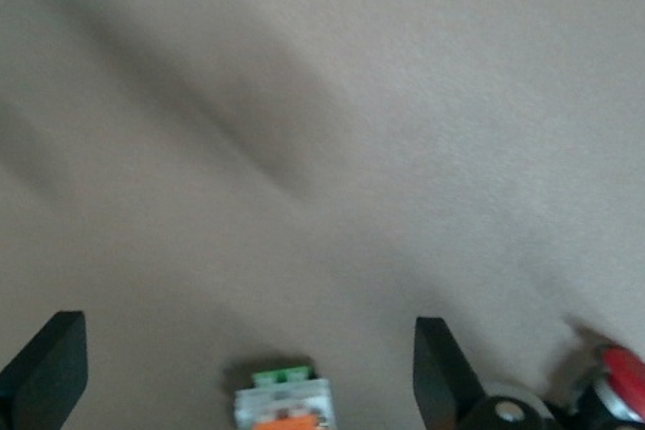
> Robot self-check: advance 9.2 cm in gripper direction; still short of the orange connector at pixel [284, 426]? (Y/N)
N
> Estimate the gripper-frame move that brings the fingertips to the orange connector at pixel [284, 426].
right: 0.9 cm, then down: 5.3 cm, then forward: 4.5 cm
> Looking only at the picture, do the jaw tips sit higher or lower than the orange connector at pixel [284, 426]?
higher
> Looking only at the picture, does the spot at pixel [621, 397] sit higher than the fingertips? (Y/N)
N
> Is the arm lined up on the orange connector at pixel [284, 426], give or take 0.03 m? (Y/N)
N
